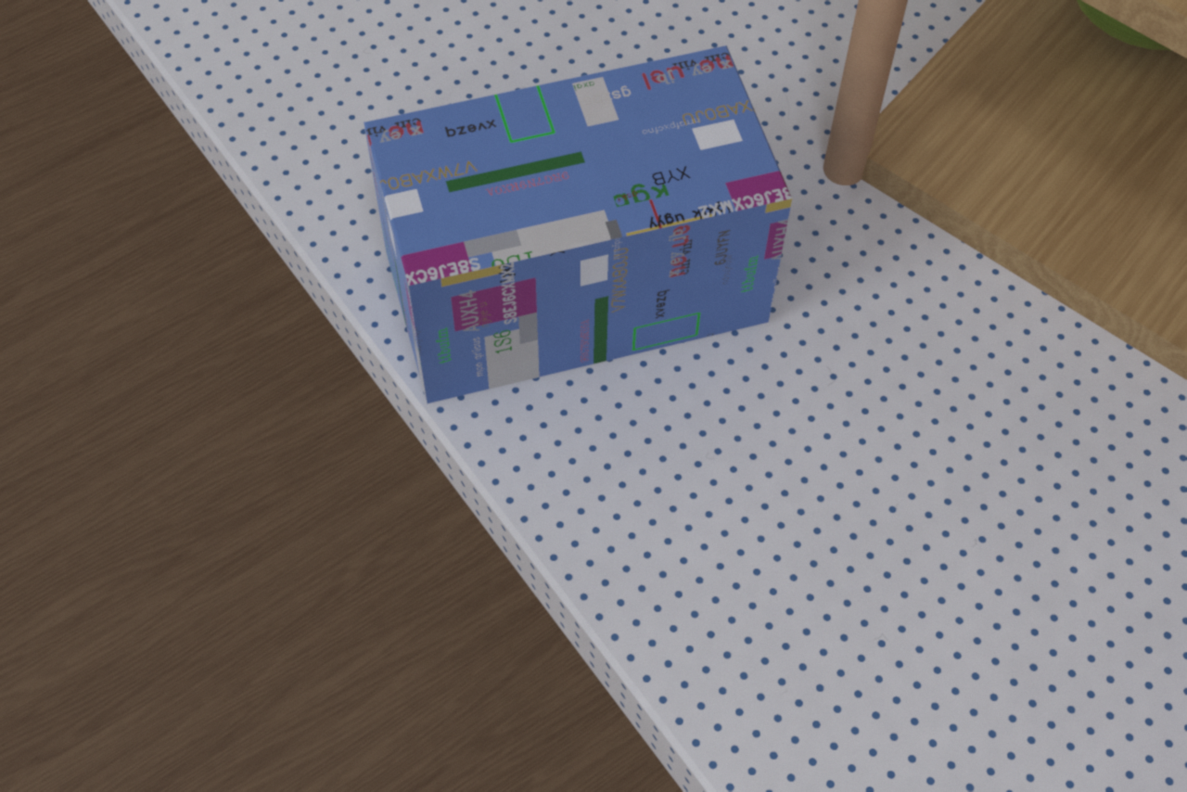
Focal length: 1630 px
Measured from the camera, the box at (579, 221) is 51.2cm away.
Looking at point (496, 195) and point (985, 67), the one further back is point (985, 67).
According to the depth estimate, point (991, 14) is 63.9cm from the camera.
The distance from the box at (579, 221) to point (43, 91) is 148.1cm.
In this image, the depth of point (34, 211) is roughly 174.6cm.
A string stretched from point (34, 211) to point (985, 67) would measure 134.9cm.
